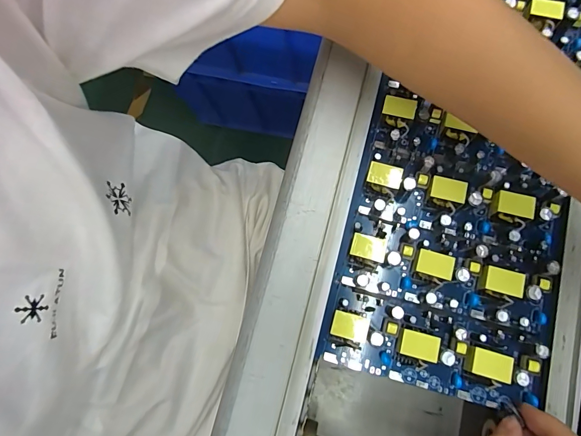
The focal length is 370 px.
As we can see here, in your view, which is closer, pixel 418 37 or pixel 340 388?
pixel 418 37

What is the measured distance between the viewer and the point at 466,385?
219mm

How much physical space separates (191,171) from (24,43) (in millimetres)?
224

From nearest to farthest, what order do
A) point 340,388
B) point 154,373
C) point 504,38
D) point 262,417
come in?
point 504,38
point 262,417
point 340,388
point 154,373

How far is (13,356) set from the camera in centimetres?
20.7

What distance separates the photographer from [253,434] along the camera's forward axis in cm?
21.6

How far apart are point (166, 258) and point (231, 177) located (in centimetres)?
11.8

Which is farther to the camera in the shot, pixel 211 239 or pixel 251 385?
pixel 211 239

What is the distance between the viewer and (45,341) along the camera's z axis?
226 mm

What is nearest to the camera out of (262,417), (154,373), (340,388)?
(262,417)

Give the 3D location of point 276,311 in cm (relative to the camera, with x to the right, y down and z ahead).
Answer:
(-0.8, 5.8, 22.9)

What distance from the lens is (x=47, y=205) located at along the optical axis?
0.722 feet

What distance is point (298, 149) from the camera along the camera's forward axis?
24.8 centimetres

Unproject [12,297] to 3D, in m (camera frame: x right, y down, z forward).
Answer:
(-0.151, 0.043, 0.210)

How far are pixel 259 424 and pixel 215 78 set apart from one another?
29.42 inches

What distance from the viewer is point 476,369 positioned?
20.5cm

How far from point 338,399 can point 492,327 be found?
0.521 ft

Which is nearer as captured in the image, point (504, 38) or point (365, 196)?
point (504, 38)

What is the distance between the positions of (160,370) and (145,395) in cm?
2.4

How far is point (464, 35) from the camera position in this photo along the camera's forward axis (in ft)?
0.550

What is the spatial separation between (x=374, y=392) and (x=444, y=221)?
182 mm

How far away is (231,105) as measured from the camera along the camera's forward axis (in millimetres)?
924

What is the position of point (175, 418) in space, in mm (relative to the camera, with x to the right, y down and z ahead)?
(-106, 187, 351)
